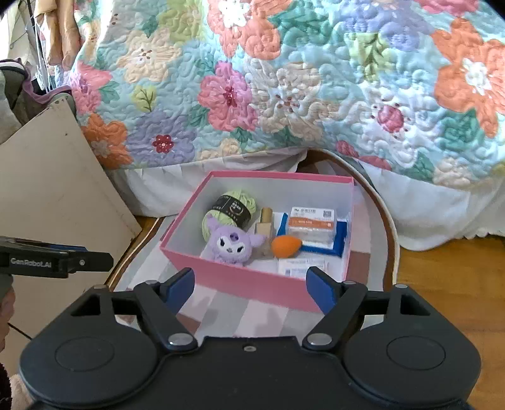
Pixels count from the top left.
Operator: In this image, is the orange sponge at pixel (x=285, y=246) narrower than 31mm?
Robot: no
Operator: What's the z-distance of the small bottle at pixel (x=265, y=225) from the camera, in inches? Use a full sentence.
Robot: The small bottle at pixel (x=265, y=225) has a depth from the camera of 17.1in.
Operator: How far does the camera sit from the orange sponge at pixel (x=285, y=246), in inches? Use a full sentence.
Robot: The orange sponge at pixel (x=285, y=246) sits 15.2in from the camera.
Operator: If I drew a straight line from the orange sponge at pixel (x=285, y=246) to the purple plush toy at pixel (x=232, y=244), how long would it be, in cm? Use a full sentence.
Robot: The direct distance between the orange sponge at pixel (x=285, y=246) and the purple plush toy at pixel (x=232, y=244) works out to 8.8cm.
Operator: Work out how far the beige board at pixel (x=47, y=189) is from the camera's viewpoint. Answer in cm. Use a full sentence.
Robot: The distance from the camera to the beige board at pixel (x=47, y=189) is 31.4cm.
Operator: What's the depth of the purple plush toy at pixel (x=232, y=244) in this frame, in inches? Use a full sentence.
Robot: The distance between the lens and the purple plush toy at pixel (x=232, y=244) is 15.3in.
